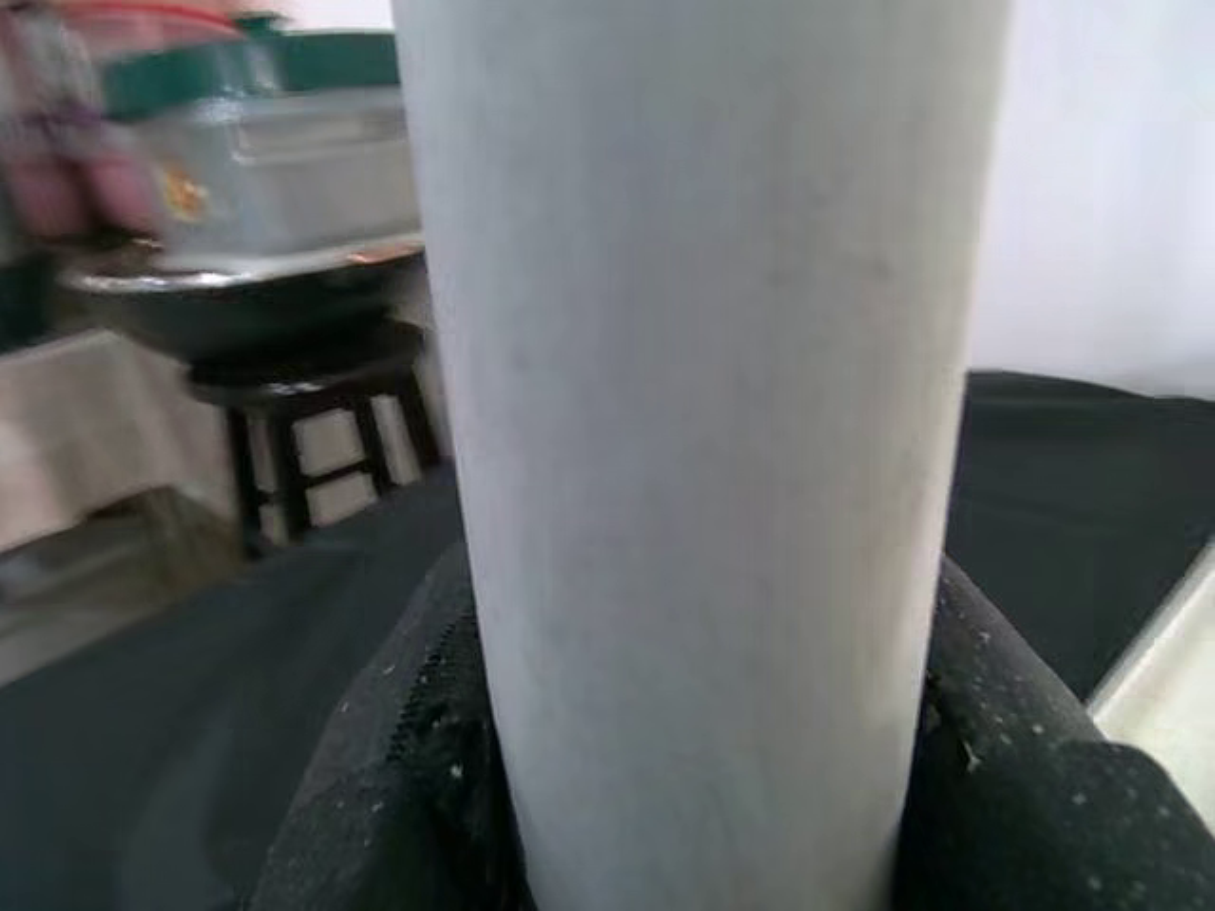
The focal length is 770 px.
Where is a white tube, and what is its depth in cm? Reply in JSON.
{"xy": [705, 435], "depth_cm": 5.2}
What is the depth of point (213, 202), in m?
0.807
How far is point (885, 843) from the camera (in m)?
0.061
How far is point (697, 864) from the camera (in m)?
0.057
